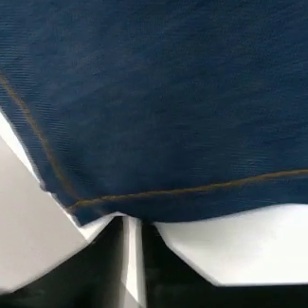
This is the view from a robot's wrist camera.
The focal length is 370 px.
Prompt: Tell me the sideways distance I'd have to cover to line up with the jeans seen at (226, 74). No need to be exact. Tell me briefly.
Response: 0.03 meters to the right or so.

